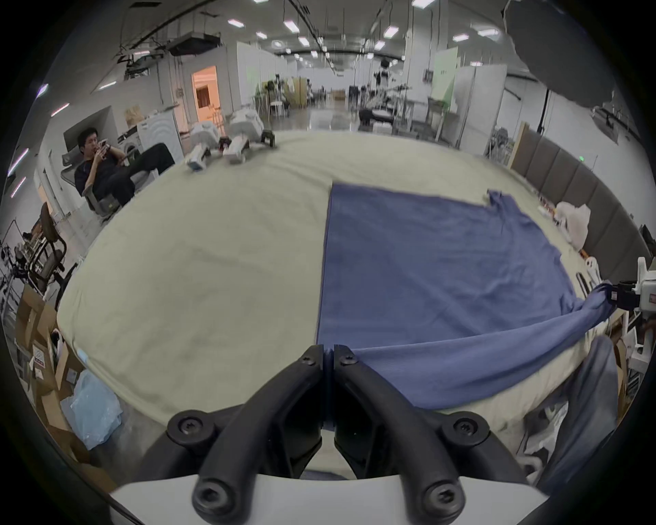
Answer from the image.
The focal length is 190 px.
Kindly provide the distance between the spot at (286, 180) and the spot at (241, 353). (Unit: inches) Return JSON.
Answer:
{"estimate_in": 15}
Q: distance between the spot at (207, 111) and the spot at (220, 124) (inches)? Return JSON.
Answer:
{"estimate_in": 42}
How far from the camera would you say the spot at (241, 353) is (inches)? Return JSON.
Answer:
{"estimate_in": 7}
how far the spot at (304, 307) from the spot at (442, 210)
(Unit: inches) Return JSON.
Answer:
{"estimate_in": 14}
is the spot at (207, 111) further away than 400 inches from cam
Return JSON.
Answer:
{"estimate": false}
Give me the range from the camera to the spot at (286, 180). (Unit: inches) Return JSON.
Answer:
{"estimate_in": 17}
